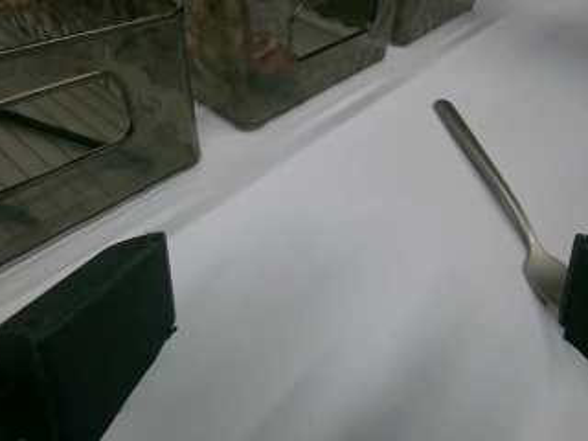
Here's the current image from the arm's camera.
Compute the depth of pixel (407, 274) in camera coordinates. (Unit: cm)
Roughly 17.4 cm.
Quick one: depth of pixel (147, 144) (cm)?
Around 18.9 cm.
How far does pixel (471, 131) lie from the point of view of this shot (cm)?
Pixel (471, 131) sits about 25.0 cm away.
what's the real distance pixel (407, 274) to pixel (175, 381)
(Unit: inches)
4.0 in or so.
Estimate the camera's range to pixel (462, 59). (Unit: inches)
Depth: 12.5 in.
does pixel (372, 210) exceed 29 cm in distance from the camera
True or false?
False
